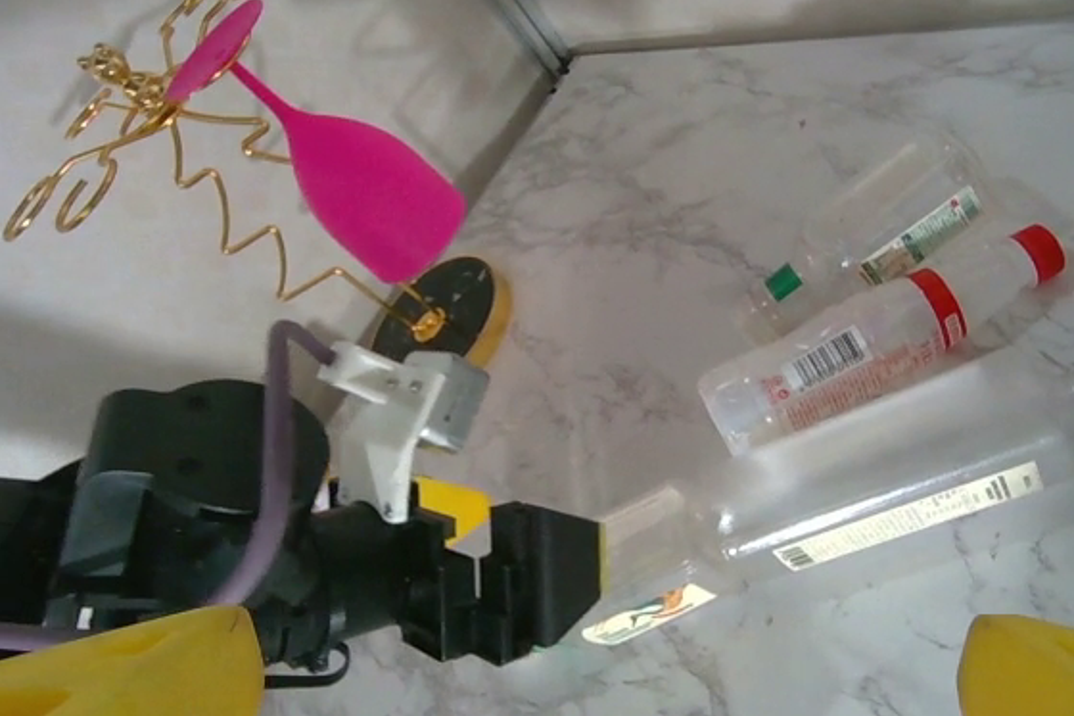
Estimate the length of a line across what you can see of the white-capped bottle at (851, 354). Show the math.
True span ≈ 20.2 cm
Opposite edges: (717, 422), (1061, 249)
Span in the image = √((1061 - 717)² + (422 - 249)²) = 385 px
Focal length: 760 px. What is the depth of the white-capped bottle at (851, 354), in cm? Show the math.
Depth = focal length × true span / span in the image = 760 × 20.2 / 385 = 39.9 cm
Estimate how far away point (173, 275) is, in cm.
66.7
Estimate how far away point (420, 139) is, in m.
0.810
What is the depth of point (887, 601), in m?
0.373
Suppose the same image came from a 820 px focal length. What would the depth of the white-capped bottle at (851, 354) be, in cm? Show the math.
Depth = focal length × true span / span in the image = 820 × 20.2 / 385 = 43.0 cm
